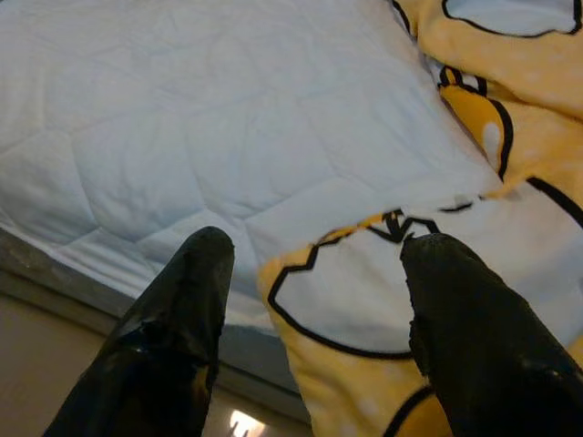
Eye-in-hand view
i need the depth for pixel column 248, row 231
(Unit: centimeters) About 29.4 cm
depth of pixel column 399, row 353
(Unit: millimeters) About 211 mm
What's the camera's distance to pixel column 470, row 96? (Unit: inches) About 11.8 in
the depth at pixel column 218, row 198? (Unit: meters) About 0.307 m
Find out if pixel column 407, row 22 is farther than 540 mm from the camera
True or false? False
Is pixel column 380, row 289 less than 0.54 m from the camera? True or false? True
